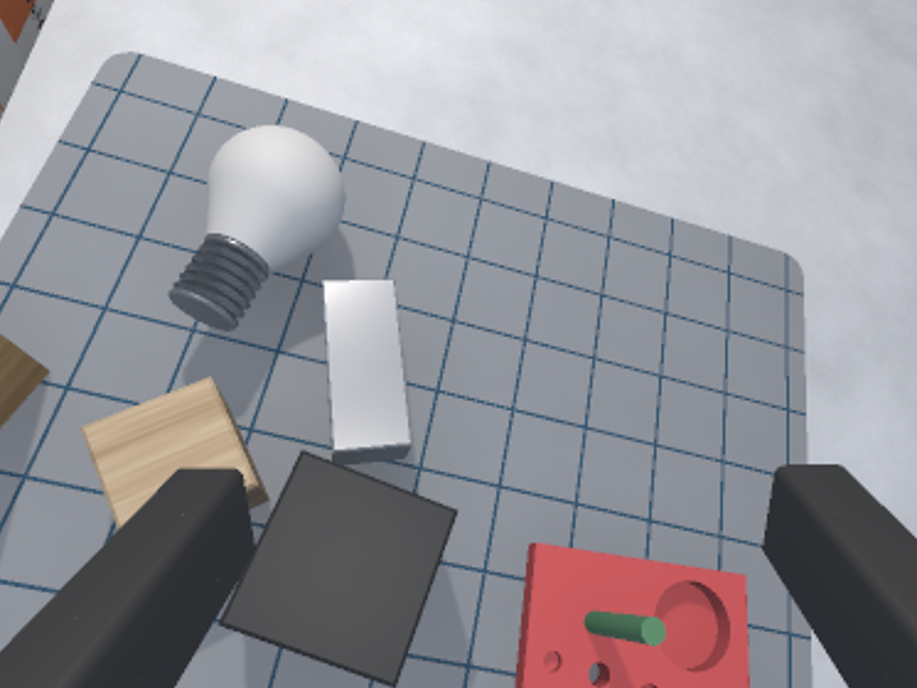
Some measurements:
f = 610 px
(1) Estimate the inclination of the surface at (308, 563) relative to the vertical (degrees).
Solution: 90 deg
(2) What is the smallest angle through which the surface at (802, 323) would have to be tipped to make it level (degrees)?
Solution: 5 deg
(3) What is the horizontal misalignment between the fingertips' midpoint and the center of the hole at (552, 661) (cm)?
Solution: 6.1 cm
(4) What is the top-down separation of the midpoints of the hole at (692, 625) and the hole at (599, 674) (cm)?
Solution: 4.3 cm
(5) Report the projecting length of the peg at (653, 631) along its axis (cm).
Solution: 4.7 cm
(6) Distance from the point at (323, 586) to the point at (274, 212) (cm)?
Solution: 12.9 cm
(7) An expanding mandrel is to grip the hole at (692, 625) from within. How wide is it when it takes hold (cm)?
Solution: 3.2 cm
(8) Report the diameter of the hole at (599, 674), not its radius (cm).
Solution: 0.8 cm
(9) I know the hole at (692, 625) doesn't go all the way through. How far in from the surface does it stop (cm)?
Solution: 0.9 cm
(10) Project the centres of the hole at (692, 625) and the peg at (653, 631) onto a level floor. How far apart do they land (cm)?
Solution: 4.0 cm
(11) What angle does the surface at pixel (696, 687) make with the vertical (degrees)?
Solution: 90 deg
